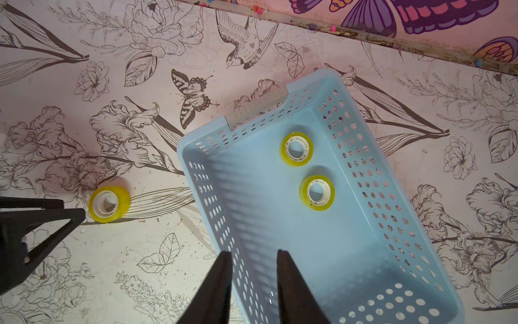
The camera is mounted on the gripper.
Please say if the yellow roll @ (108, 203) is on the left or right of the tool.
left
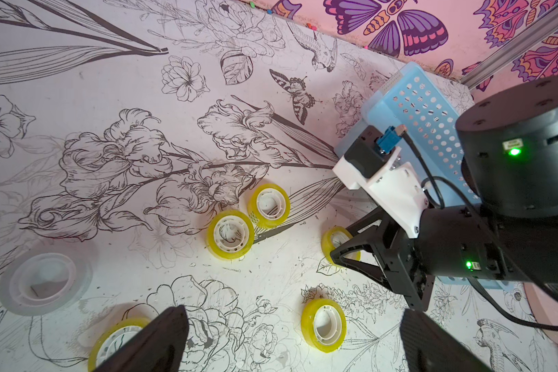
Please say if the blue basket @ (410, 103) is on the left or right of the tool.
right
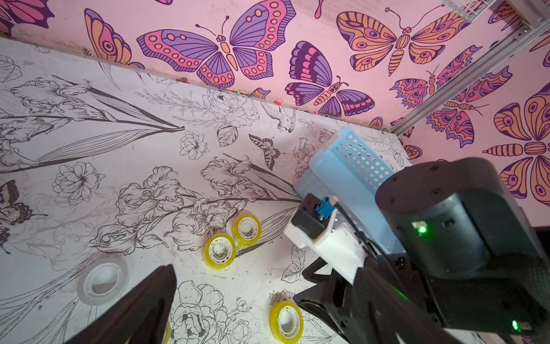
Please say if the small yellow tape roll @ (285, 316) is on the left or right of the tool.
right
